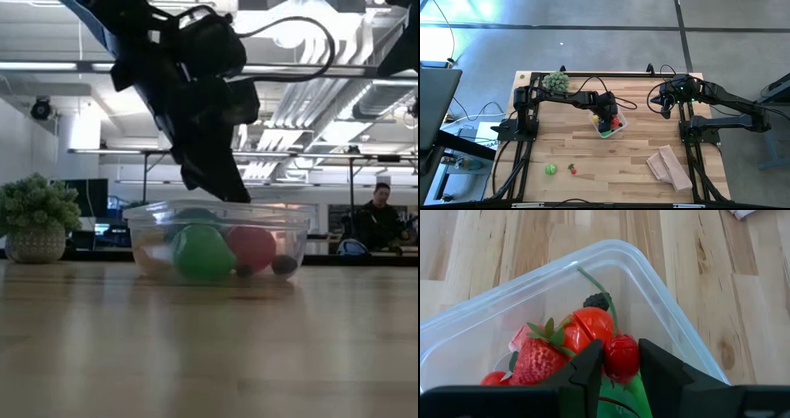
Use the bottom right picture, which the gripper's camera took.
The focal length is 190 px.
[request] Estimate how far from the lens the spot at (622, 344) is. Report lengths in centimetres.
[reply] about 9.5 centimetres
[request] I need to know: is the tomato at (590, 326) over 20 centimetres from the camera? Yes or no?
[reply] no
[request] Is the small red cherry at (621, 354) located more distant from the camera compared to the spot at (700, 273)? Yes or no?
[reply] no
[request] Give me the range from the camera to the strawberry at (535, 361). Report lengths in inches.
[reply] about 4.5 inches
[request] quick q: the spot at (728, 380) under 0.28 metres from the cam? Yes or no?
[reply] yes
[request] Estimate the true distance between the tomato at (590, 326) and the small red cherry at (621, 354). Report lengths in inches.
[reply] about 1.6 inches
